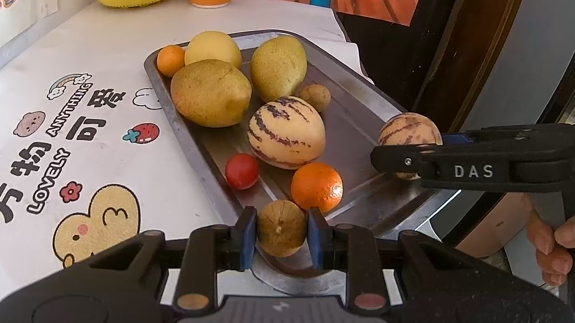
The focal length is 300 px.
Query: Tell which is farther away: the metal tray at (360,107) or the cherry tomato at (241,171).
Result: The metal tray is more distant.
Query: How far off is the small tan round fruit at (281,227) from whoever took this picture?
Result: Close to 13.3 cm.
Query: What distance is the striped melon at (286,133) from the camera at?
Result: Roughly 19.4 cm.
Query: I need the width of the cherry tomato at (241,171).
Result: Roughly 2.3 cm.
